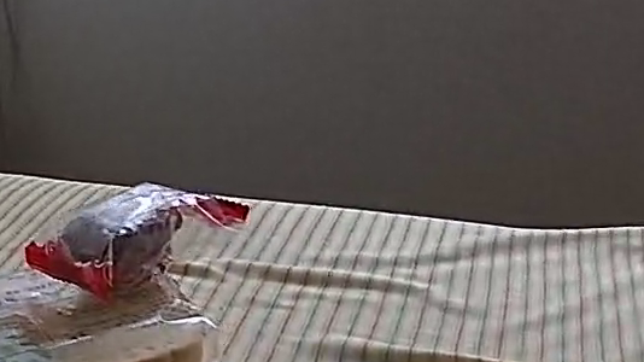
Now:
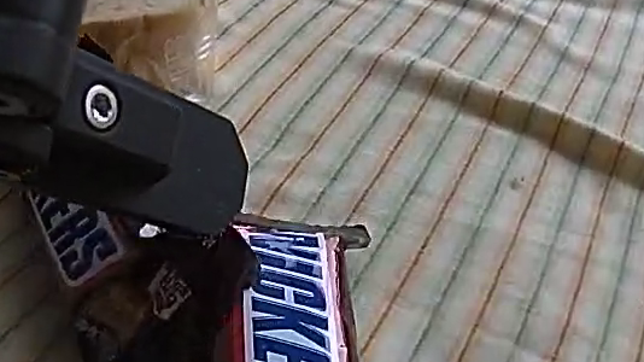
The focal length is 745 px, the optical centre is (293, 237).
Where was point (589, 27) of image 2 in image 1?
[459, 278]
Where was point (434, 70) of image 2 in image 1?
[360, 344]
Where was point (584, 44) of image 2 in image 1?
[458, 293]
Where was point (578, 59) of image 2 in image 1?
[456, 307]
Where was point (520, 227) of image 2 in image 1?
out of view
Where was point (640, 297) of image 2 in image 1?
out of view
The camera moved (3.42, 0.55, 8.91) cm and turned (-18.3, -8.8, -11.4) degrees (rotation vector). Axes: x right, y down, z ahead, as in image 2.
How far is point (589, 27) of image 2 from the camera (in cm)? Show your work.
Same point in image 1: (459, 278)
Lens distortion: too large to triangulate
Depth by eye ≈ 24.2 cm
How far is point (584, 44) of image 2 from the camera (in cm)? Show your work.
Same point in image 1: (458, 293)
Lens distortion: too large to triangulate
Depth by eye ≈ 23.4 cm
